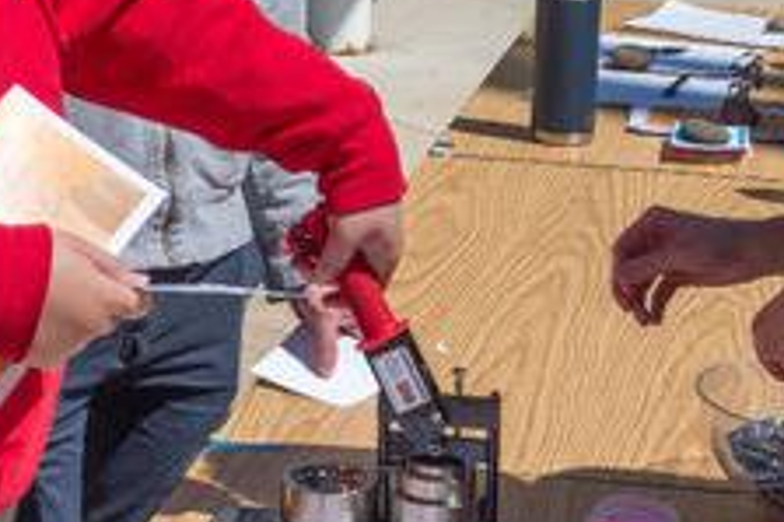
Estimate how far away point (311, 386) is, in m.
3.043
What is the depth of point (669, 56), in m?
4.547
